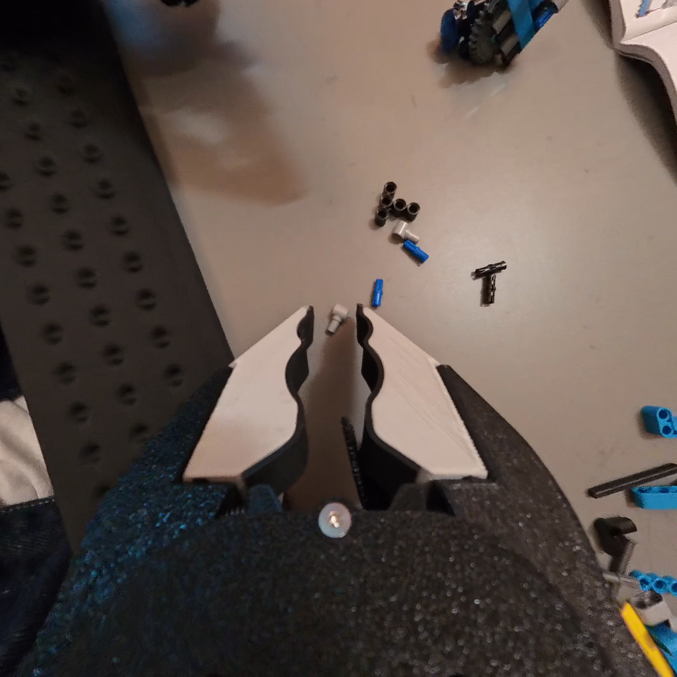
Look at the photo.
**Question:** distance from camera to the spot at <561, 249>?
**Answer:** Somewhere near 16.4 centimetres.

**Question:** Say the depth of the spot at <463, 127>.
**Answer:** Approximately 17.1 centimetres.

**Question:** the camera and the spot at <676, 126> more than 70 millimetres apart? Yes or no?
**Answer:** Yes

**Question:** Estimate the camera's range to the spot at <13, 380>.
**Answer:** The camera is 19.1 centimetres from the spot at <13, 380>.

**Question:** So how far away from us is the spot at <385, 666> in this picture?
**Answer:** Looks like 3.7 centimetres.

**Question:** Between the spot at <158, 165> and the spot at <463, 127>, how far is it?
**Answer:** Estimated: 18.5 centimetres.

